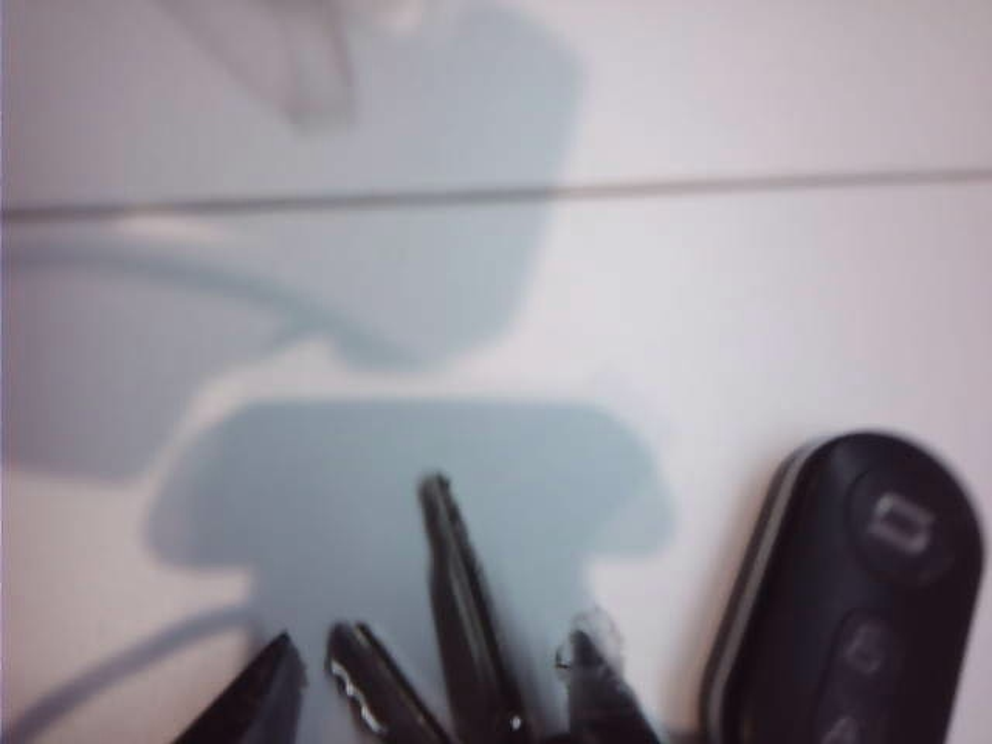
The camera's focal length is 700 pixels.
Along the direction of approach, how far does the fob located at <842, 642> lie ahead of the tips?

Around 0.009 meters.

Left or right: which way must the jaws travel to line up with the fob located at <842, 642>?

Right.

